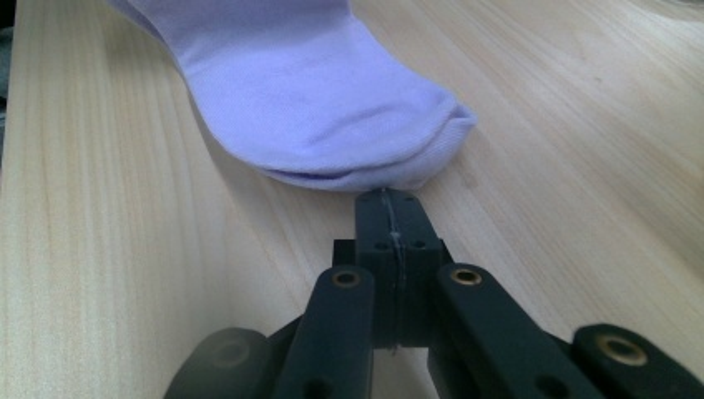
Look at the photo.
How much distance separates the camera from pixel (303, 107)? 13.2 centimetres
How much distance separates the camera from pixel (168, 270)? 11.0 centimetres
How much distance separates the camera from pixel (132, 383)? 9.3 centimetres
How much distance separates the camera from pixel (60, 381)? 9.4 centimetres
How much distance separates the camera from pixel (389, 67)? 14.8 centimetres
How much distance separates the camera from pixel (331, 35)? 16.4 centimetres
